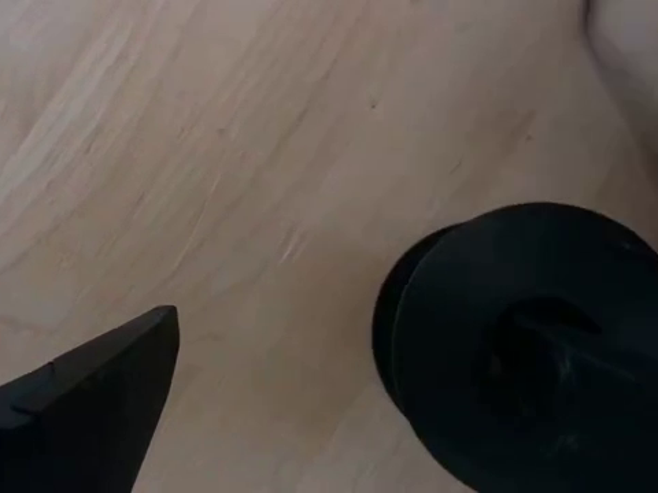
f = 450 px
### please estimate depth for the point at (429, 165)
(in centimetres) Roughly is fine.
Estimated at 14 cm.

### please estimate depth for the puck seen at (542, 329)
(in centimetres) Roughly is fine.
Estimated at 9 cm.

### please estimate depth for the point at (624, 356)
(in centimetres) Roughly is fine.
Estimated at 8 cm.

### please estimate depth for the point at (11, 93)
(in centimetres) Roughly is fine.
Estimated at 13 cm.

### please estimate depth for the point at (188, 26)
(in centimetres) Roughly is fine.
Estimated at 14 cm.

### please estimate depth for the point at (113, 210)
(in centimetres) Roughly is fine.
Estimated at 13 cm.

